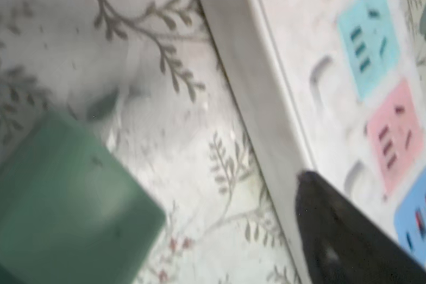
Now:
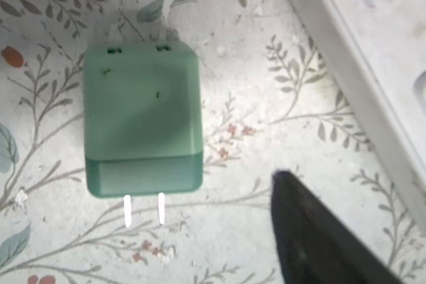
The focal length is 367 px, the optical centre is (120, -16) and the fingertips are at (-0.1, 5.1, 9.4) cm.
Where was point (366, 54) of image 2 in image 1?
[315, 158]
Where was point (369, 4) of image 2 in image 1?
[320, 109]
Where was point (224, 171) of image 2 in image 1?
out of view
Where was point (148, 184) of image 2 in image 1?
out of view
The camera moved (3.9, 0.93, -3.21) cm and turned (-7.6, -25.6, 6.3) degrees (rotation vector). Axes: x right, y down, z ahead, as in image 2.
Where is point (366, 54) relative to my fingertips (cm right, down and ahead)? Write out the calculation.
In image 1: (315, 158)
Lens distortion: small
Corrected for the turn = (315, 158) rotated by (7.6, 25.6, -6.3) degrees = (617, 126)
Shift in x = 617 − 366 = 251 px
Pixels from centre = 617 − 120 = 497 px
Depth = (focal length × move right − pixels from centre × move ahead) / shift = (367 × 3.9 − 497 × (-3.21)) / 251 = (1431.3 − (-1595.37)) / 251 = 3026.67 / 251 = 12.1 cm
Right of the camera = (x − centre x) × depth / focal length = (366 − 120) × 12.1 / 367 = 8.1 cm
Down from the camera = (y − centre y) × depth / focal length = (54 − (-16)) × 12.1 / 367 = 2.3 cm
From the fingertips = (right, down, depth) − fingertips = (8.1, 2.3, 12.1) − (-0.1, 5.1, 9.4) = (8.2, -2.8, 2.7) cm
Between the fingers? no
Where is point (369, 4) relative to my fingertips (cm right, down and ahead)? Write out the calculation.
In image 1: (320, 109)
Lens distortion: small
Corrected for the turn = (320, 109) rotated by (7.6, 25.6, -6.3) degrees = (629, 60)
Shift in x = 629 − 369 = 260 px
Pixels from centre = 629 − 120 = 509 px
Depth = (focal length × move right − pixels from centre × move ahead) / shift = (367 × 3.9 − 509 × (-3.21)) / 260 = (1431.3 − (-1633.89)) / 260 = 3065.19 / 260 = 11.8 cm
Right of the camera = (x − centre x) × depth / focal length = (369 − 120) × 11.8 / 367 = 8.0 cm
Down from the camera = (y − centre y) × depth / focal length = (4 − (-16)) × 11.8 / 367 = 0.6 cm
From the fingertips = (right, down, depth) − fingertips = (8.0, 0.6, 11.8) − (-0.1, 5.1, 9.4) = (8.1, -4.5, 2.4) cm
Between the fingers? no
